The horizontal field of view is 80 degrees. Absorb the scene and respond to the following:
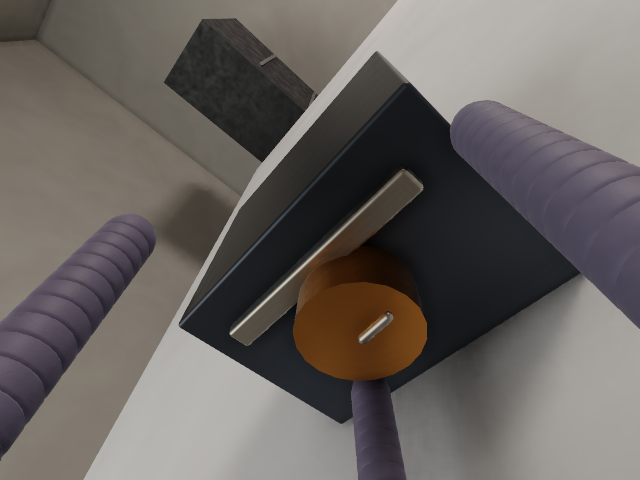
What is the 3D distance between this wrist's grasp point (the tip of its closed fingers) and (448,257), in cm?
5.4

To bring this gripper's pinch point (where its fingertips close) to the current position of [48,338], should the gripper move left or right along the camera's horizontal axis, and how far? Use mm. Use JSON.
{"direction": "left", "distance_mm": 58}

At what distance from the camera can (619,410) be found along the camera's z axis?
0.119 meters

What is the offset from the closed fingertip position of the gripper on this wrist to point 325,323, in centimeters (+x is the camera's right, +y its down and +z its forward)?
(0.1, 2.5, 0.4)

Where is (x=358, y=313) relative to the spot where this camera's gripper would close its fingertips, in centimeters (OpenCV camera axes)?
(1.3, 2.0, 0.1)

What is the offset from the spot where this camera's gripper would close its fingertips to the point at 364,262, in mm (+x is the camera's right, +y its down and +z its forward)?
(16, 1, 4)

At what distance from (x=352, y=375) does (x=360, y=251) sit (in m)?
0.053

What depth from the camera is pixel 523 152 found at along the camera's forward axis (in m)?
0.073

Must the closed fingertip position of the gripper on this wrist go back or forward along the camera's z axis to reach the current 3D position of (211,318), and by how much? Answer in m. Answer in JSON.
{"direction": "forward", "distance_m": 0.040}

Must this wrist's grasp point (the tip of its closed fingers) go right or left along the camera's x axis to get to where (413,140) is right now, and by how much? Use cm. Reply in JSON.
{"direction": "right", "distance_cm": 3.1}

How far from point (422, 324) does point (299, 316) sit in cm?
4.6

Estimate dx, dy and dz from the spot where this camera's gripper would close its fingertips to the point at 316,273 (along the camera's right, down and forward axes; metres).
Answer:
(-0.003, 0.006, 0.010)

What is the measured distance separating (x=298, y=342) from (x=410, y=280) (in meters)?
0.051

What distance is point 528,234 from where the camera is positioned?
149mm

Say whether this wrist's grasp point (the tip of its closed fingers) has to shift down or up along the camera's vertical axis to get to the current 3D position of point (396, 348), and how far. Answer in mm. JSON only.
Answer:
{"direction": "down", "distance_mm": 36}

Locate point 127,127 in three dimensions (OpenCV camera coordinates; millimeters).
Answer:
(-1657, -969, 3270)

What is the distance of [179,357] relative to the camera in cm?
67.1

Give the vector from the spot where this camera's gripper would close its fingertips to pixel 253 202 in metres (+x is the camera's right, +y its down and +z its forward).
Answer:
(-0.045, -0.032, 0.108)

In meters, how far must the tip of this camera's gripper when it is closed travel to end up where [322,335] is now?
0.031

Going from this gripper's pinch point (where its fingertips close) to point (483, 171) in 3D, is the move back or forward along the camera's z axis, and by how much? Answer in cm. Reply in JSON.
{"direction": "back", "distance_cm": 5.3}
